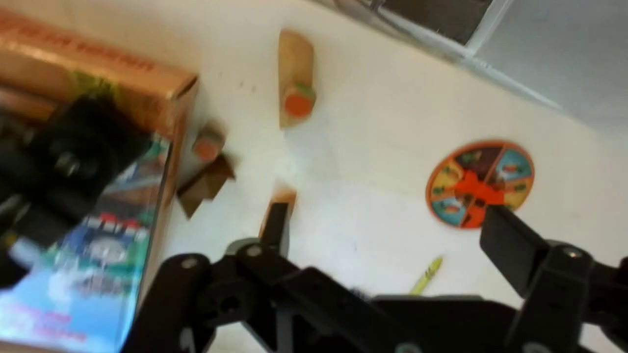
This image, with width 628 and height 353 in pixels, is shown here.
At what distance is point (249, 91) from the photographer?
0.932 feet

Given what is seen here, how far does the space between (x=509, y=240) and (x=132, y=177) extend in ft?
0.718

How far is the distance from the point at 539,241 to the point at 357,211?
0.217 metres

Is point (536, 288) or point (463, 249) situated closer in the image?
point (536, 288)

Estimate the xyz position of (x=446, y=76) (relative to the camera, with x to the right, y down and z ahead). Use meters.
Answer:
(0.104, -0.081, 0.288)

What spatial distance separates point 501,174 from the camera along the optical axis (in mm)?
330

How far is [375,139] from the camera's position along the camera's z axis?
0.308 metres

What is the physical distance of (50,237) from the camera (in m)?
0.170

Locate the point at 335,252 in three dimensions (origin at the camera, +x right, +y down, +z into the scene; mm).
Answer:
(19, 75, 360)

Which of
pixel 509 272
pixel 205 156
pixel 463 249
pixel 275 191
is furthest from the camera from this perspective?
pixel 463 249

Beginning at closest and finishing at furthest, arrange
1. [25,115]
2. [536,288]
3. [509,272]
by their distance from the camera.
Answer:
[536,288], [509,272], [25,115]

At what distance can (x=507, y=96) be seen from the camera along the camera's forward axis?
0.301 m

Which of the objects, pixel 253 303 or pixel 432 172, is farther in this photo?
pixel 432 172

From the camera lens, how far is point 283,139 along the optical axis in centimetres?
30.3

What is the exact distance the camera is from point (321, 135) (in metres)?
0.303

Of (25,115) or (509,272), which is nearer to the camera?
(509,272)

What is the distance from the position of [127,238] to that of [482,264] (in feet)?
1.099

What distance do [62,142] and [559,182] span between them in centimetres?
39.2

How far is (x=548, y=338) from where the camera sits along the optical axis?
0.236 feet

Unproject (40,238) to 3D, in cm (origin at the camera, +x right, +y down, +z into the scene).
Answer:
(-12.7, 2.8, 16.6)

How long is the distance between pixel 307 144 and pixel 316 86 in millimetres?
49

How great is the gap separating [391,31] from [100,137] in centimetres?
21.5

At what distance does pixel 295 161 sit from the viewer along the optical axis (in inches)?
12.31
